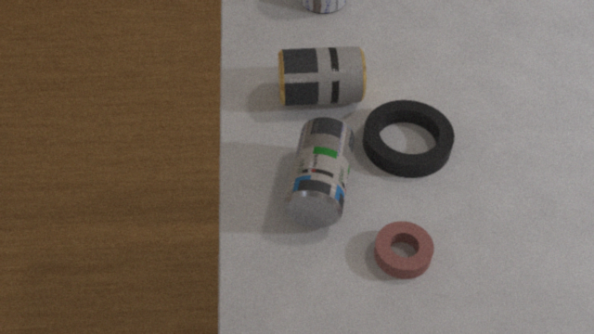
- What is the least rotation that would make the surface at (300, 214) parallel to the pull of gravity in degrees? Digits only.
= 0
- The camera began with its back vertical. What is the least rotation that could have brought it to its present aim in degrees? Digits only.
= 50
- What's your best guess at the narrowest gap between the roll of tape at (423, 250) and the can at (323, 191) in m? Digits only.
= 0.04
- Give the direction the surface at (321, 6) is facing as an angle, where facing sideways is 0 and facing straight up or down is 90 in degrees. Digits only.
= 0
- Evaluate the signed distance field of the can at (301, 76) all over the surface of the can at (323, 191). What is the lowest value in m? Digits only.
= 0.06
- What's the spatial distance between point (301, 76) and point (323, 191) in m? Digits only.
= 0.19
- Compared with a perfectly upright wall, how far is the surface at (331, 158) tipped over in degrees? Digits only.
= 68
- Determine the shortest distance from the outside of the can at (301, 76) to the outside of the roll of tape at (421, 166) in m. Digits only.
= 0.02
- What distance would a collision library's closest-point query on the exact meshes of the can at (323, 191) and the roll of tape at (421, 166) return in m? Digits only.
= 0.02
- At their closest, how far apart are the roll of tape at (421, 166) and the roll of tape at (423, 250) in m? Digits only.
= 0.08
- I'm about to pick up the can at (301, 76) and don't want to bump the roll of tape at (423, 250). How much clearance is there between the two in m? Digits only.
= 0.19
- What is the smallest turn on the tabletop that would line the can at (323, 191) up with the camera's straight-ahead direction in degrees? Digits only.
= 9
